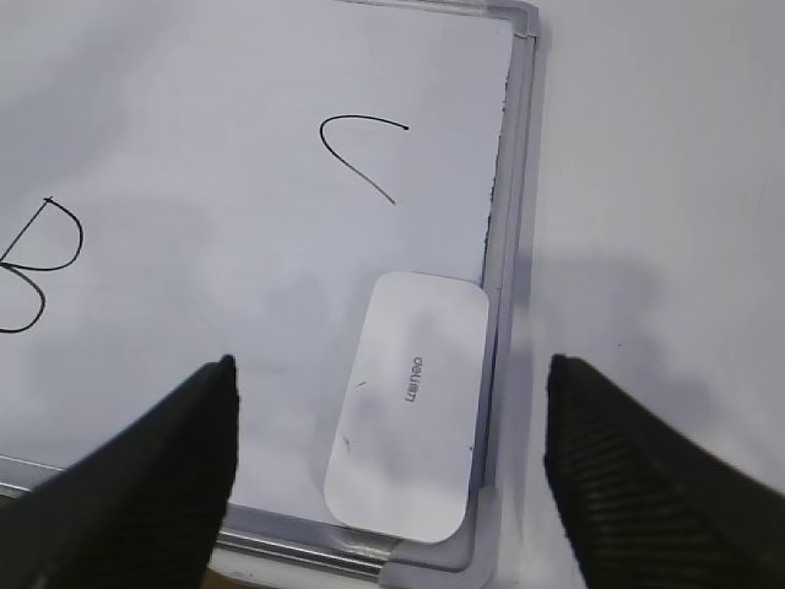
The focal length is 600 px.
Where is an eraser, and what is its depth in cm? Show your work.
Position in the image: (409, 406)
Edges: (387, 534), (446, 277)
Size in pixels = sqrt((446 - 387)**2 + (534 - 277)**2) = 264 px
Real size ~ 13.0 cm
Distance from the camera = focal length * real size / size in pixels = 600 * 13.0 / 264 = 29.5 cm
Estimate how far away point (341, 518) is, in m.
0.252
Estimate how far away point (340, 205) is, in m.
0.386
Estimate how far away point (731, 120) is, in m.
0.438
